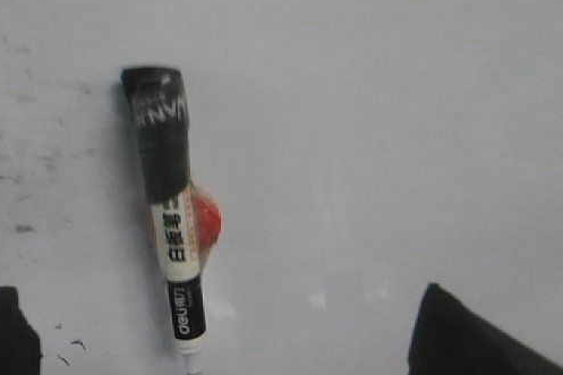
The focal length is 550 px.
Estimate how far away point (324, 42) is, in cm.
21.8
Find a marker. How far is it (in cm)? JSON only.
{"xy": [153, 88], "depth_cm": 18.6}
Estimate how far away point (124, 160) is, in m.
0.22
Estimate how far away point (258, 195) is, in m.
0.23
